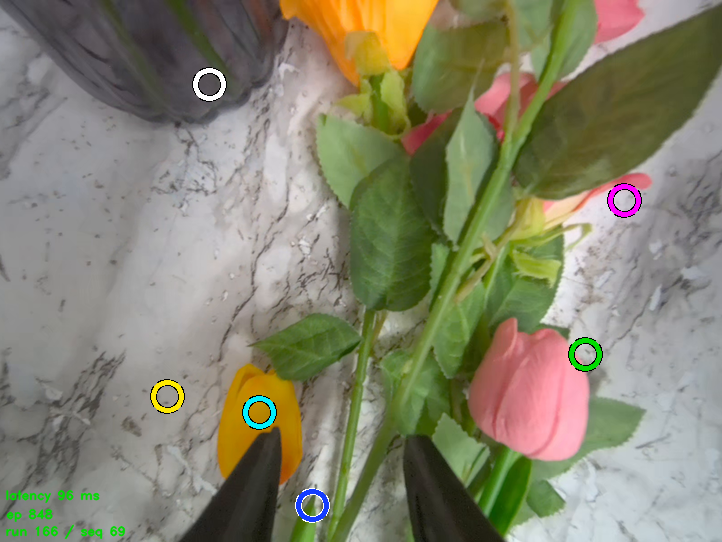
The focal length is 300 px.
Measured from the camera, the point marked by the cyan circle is 114 millimeters away.
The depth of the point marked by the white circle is 119 millimeters.
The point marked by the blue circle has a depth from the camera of 134 millimeters.
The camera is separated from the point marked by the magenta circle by 157 millimeters.
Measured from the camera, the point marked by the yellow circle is 138 millimeters away.
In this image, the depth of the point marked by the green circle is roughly 152 millimeters.
